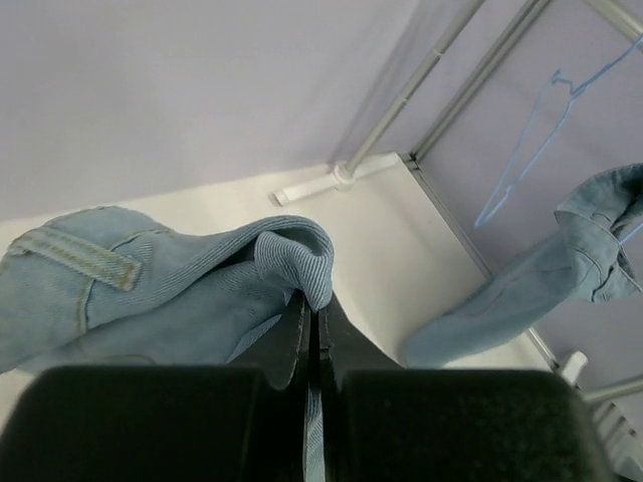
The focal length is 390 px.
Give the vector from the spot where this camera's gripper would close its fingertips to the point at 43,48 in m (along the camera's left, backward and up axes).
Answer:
(0.293, -0.261, 0.227)

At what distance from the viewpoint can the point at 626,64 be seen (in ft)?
2.226

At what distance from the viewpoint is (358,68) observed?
68.7 centimetres

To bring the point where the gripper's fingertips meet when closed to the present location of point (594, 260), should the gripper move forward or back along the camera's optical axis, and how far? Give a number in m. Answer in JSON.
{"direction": "forward", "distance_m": 0.303}

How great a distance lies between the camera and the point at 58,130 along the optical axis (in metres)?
0.499

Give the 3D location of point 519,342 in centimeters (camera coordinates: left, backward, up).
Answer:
(-42.9, -84.8, -21.4)

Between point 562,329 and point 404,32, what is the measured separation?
733 mm

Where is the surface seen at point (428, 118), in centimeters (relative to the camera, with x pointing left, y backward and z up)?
(-26.4, -97.6, 31.4)

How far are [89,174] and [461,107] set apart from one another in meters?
0.810

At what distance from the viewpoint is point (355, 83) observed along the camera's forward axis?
0.717 m

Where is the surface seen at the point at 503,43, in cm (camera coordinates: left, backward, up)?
(-38.1, -81.7, 42.4)

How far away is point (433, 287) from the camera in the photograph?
838mm

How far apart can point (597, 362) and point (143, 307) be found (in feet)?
3.271

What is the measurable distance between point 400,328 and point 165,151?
523 mm

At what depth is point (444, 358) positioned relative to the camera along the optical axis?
0.657 m

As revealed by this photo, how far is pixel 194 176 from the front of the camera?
28.22 inches

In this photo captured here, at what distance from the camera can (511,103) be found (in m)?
0.856

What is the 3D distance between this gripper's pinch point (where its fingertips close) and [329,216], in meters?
0.691

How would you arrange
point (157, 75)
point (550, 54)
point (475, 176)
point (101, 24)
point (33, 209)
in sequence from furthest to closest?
point (475, 176) → point (550, 54) → point (33, 209) → point (157, 75) → point (101, 24)

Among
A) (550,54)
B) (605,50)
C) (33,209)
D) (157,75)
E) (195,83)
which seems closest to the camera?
(157,75)

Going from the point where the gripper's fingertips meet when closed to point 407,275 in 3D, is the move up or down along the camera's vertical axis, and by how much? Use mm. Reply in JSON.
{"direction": "down", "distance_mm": 46}

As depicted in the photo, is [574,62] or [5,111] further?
[574,62]

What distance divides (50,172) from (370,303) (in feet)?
1.847

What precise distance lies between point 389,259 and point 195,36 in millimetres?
545

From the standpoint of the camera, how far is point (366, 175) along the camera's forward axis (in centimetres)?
94.6

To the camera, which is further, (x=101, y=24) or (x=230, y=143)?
(x=230, y=143)

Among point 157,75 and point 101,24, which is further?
point 157,75
